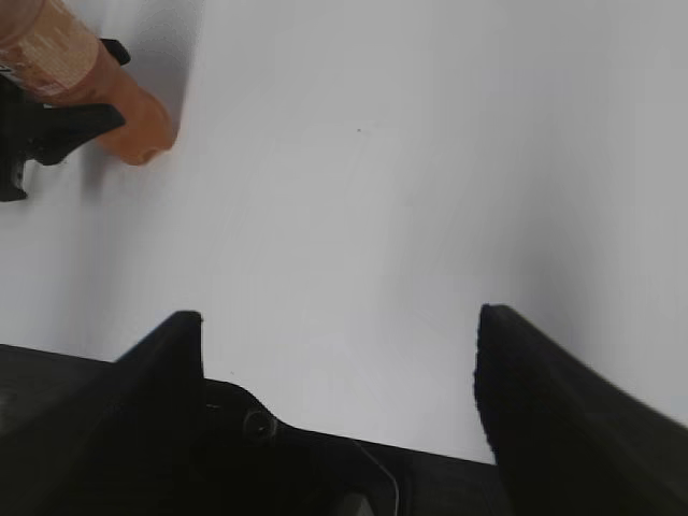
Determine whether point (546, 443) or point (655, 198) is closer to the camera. point (546, 443)
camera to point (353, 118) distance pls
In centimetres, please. roughly 45.0 cm
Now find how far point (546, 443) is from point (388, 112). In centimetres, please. roughly 38.7 cm
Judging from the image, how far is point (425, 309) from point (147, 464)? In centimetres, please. roughly 33.4 cm
